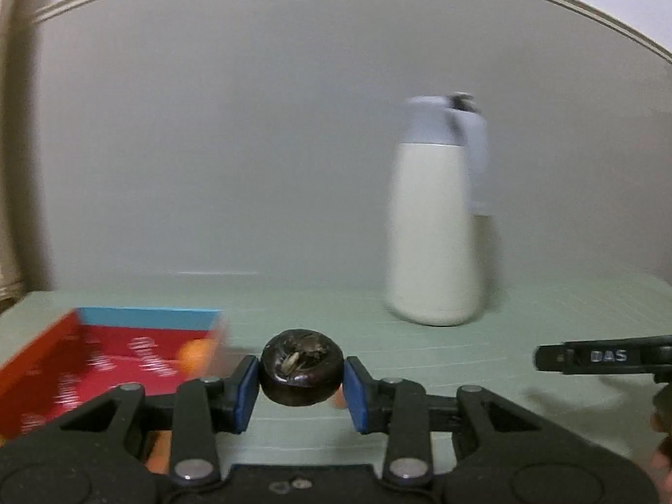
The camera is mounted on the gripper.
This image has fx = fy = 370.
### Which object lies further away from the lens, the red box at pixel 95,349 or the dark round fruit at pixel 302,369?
the red box

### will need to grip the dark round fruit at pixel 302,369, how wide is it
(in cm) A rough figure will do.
3 cm

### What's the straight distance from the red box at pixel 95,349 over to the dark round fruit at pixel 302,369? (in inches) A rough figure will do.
12 in

